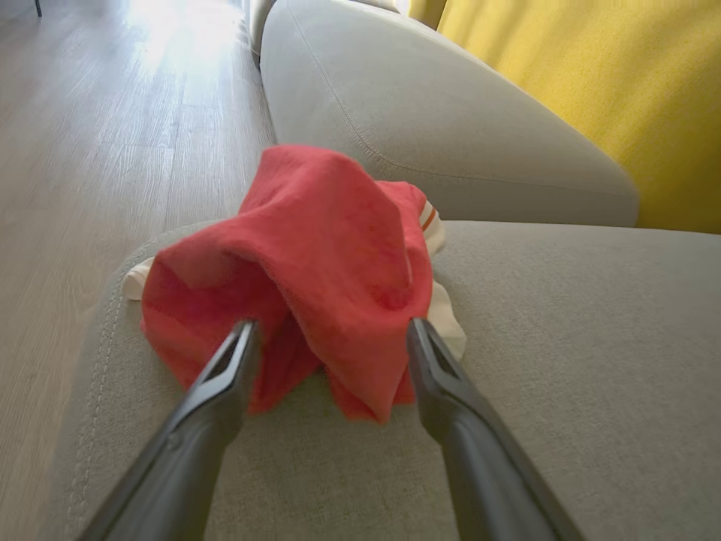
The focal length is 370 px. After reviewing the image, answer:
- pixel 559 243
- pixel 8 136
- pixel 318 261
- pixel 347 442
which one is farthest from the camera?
pixel 8 136

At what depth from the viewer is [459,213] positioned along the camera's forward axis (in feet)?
1.849

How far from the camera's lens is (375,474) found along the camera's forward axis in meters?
0.192

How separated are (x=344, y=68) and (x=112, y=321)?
0.648 m

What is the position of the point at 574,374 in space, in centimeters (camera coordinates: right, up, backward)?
(15.2, -7.5, -28.0)

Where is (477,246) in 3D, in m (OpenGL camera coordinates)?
(0.112, 0.023, -0.372)

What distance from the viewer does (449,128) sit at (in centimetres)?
59.2

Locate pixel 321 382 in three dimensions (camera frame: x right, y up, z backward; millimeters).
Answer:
(-23, -66, -217)

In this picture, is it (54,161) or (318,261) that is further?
(54,161)

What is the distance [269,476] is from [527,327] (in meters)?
0.219

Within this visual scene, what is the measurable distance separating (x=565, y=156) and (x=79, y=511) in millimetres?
759

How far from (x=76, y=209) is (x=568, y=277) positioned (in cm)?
91.0

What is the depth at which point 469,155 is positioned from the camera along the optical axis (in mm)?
557

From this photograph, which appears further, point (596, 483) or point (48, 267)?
point (48, 267)

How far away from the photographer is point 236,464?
7.24 inches

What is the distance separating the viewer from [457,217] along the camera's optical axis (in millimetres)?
565

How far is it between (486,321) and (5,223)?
2.953ft

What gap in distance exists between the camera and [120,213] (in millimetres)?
783

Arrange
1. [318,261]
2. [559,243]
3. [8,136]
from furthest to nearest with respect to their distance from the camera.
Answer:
1. [8,136]
2. [559,243]
3. [318,261]

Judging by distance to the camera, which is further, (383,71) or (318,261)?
(383,71)

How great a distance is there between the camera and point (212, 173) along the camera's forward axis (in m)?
0.981

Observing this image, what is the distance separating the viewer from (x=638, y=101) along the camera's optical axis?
2.349ft

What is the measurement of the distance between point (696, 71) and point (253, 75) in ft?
4.846
